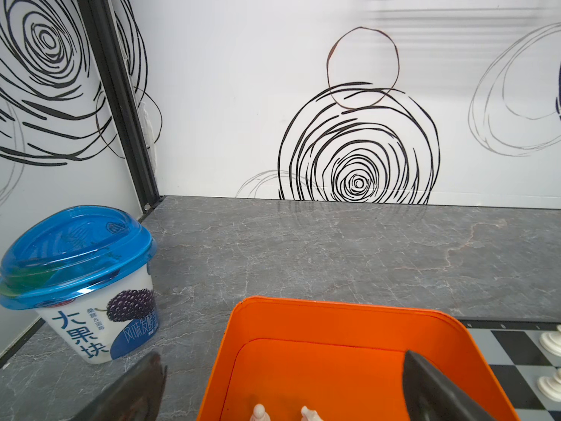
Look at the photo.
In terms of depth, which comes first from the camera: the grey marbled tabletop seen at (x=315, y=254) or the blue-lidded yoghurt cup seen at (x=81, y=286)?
The blue-lidded yoghurt cup.
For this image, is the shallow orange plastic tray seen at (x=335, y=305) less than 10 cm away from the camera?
No.
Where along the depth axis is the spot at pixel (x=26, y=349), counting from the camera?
Roughly 23.8 cm.
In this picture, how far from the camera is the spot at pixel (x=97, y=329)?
Roughly 20.3 cm.
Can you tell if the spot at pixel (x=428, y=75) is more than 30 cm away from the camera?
Yes.
